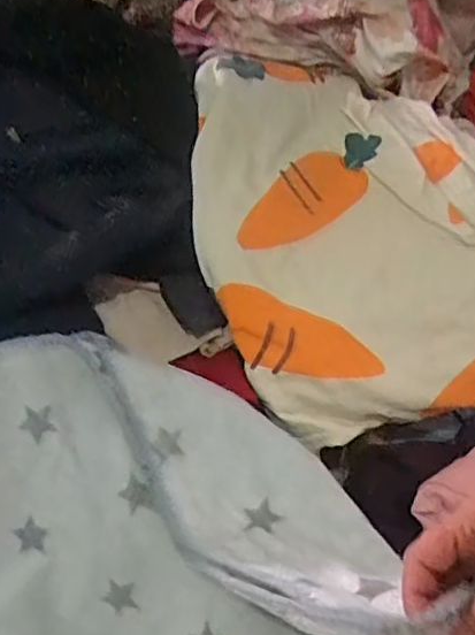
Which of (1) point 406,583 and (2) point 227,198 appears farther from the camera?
(2) point 227,198

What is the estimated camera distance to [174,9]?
106.9 cm

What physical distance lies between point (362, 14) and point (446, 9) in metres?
0.156

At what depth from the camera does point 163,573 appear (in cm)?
64.7

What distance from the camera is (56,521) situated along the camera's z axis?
66.0 cm

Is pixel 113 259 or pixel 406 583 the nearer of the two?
pixel 406 583

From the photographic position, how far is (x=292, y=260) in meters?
0.763

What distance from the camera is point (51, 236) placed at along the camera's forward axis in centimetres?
75.0

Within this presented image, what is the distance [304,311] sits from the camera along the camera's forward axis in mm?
732

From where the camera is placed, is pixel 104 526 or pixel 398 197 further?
pixel 398 197

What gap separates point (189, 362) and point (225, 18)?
58.2 cm

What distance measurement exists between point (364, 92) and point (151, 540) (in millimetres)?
693

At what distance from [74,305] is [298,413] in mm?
274

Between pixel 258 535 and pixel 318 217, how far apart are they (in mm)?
393

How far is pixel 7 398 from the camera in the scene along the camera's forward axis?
0.665m

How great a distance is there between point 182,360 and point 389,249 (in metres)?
0.269

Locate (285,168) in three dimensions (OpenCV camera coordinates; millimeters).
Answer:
(59, -178, 821)

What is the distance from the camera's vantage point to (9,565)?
65.4cm

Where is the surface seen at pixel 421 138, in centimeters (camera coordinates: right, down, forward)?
(23.1, -22.3, 84.9)

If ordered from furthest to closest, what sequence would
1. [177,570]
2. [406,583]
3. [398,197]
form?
[398,197], [177,570], [406,583]

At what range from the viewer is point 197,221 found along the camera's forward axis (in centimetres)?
76.6

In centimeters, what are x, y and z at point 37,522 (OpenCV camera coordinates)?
(-19.9, 20.4, 66.1)

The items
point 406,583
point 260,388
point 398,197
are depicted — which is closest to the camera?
point 406,583
